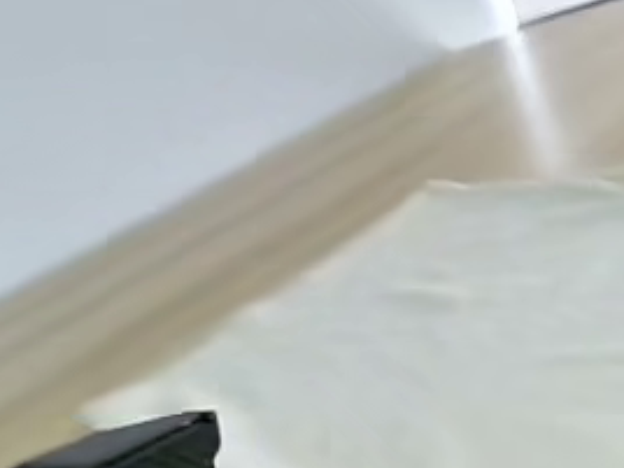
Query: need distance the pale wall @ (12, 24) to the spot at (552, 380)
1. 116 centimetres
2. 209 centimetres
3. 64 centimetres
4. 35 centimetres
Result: 3
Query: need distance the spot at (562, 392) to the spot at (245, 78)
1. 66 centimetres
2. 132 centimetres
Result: 1
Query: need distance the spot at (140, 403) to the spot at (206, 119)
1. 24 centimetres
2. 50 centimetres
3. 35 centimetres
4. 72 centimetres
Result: 2
